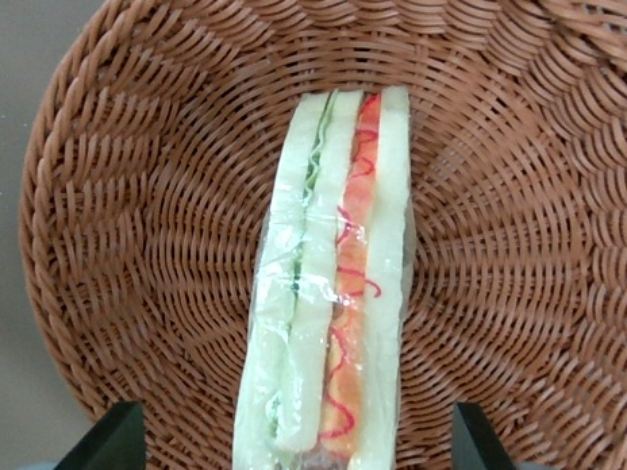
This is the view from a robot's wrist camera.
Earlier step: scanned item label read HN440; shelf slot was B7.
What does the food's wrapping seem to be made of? Clear plastic
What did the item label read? HN440
How much more distant from the viewpoint is pixel (73,426) than the sandwich at (326,303)? 16.6 centimeters
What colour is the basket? The basket is brown.
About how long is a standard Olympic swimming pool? 50 metres
The basket floor at (568,207) nearer to the lens than pixel (499,16)? (Y/N) N
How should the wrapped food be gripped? Gently, without squashing it
Which object lies further away from the lens, pixel (439,27) or pixel (450,330)? pixel (450,330)
